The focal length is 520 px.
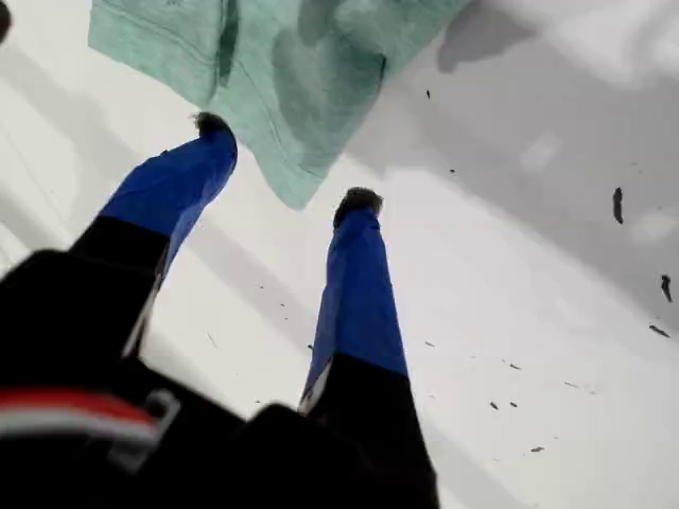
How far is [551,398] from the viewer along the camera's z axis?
0.227 meters

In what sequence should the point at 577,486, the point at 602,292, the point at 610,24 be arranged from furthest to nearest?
the point at 577,486 > the point at 602,292 > the point at 610,24

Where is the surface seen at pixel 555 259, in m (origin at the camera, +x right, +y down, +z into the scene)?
(0.079, 0.002, 0.189)

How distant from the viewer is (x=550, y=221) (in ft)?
0.600

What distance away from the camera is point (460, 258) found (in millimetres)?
213

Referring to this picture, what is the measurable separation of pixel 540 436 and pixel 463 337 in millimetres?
60

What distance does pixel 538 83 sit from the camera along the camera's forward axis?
0.162 meters

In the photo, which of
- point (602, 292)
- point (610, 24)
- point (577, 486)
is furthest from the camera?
point (577, 486)

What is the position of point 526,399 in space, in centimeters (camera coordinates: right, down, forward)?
(8.5, 6.5, 23.5)

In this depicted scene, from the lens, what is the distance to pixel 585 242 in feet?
0.587

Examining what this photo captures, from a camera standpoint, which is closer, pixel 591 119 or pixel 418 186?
pixel 591 119

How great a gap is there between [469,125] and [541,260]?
57 mm

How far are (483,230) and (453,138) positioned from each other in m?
0.038

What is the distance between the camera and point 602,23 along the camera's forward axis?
0.467 ft

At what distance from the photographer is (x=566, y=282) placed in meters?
0.192

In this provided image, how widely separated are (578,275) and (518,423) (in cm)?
9.4

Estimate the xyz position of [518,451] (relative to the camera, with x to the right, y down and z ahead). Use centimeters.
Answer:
(8.9, 9.6, 25.7)

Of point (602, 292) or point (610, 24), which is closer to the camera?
point (610, 24)

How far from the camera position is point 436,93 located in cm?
18.5

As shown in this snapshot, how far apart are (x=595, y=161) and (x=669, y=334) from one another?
0.222 feet

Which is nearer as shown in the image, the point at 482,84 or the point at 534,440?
the point at 482,84

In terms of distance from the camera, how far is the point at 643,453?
21.5 cm

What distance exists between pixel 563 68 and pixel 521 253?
0.226 ft
